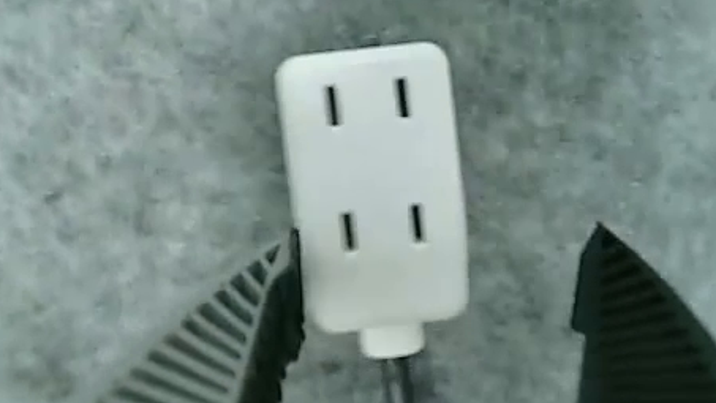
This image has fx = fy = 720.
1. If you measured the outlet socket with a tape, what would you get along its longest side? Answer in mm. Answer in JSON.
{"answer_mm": 57}
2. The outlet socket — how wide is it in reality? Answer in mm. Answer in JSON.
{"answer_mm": 30}
